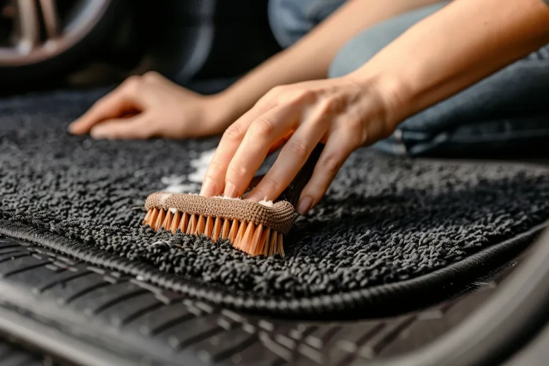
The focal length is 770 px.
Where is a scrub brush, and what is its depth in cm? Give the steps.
Position in the image: (233, 214)
Endpoints: (142, 223), (294, 209)
Size in pixels = √((294 − 142)² + (223 − 209)²) = 153 px
Physical size ≈ 11.0 cm
Depth = focal length × physical size ÷ size in pixels = 770 × 11.0 ÷ 153 = 55.4 cm
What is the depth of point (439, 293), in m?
0.519
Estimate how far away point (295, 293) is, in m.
0.494
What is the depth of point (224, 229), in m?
0.554
